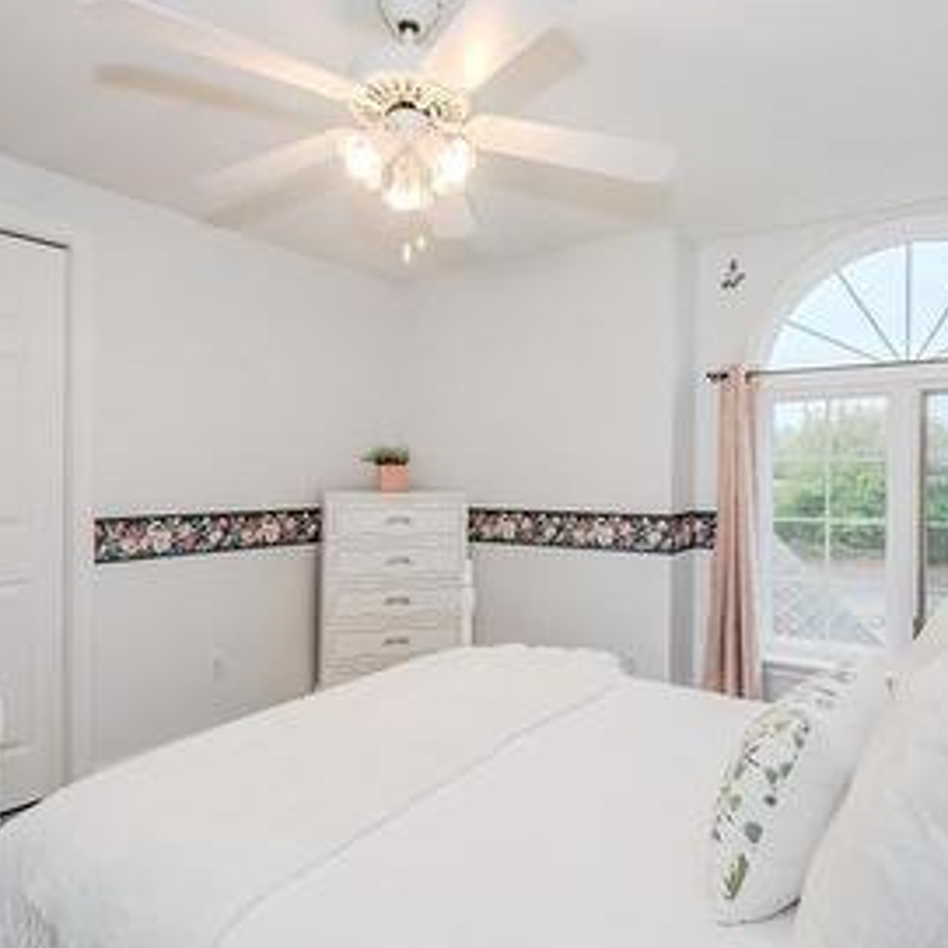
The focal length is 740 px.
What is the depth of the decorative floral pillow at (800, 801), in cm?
106.2
